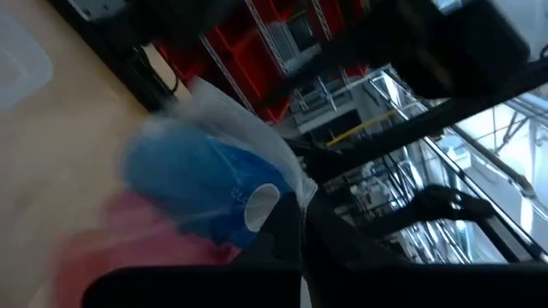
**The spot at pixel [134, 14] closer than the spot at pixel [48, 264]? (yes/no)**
No

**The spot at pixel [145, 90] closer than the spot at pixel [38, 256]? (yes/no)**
No

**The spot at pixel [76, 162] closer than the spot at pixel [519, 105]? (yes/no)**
Yes

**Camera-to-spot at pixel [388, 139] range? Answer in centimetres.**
Looks like 49.3 cm.

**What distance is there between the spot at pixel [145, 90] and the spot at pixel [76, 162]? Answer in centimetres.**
I'd say 17.3 cm.

